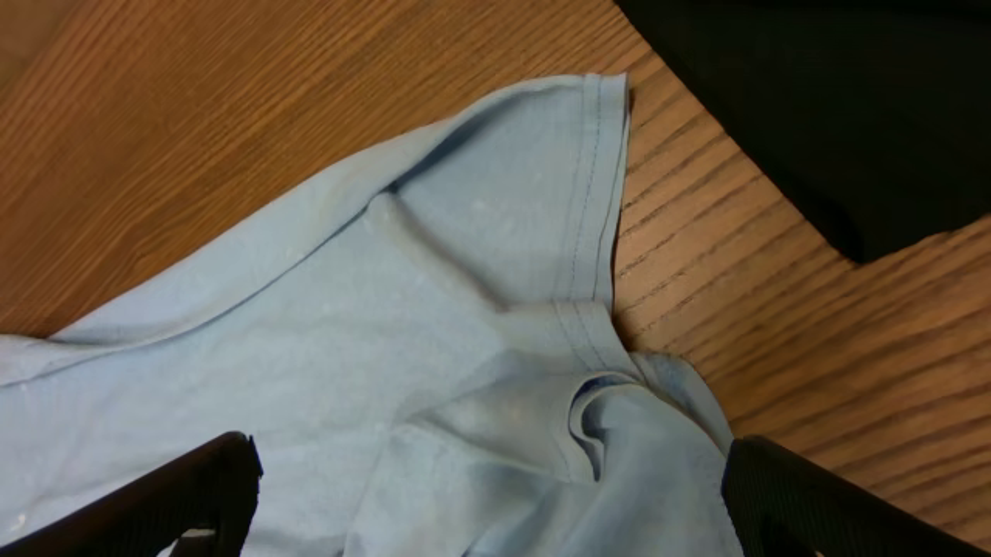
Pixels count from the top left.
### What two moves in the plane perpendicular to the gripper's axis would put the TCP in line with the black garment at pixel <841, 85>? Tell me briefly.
About 11.4 centimetres to the right and 6.0 centimetres up.

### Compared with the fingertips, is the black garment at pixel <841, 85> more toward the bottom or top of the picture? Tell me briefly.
The black garment at pixel <841, 85> is nearer the top of the picture than the fingertips.

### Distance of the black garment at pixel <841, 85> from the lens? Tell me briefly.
Around 16.3 centimetres.

